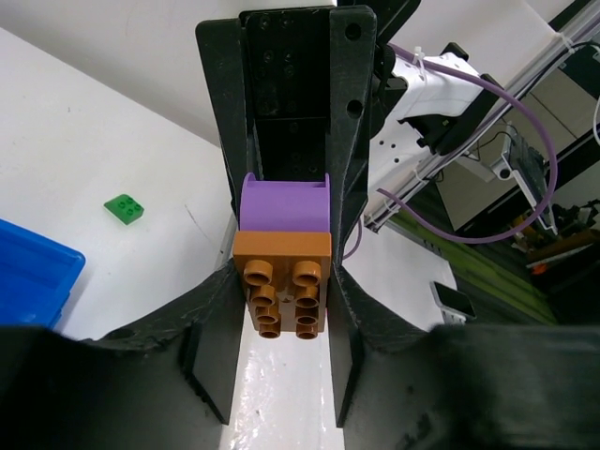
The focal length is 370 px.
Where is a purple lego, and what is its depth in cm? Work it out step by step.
Pixel: (274, 205)
Edges: (241, 202), (329, 203)
Size in the image = √((329 - 241)² + (203 - 202)²) = 88 px
Actual size ≈ 3.1 cm
Depth = focal length · actual size / size in the image = 370 · 3.1 / 88 = 13.0 cm
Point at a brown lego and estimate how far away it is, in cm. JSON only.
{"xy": [282, 266], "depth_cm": 12.3}
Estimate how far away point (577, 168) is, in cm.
311.5
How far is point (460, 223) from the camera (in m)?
3.639
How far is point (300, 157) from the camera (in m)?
0.213
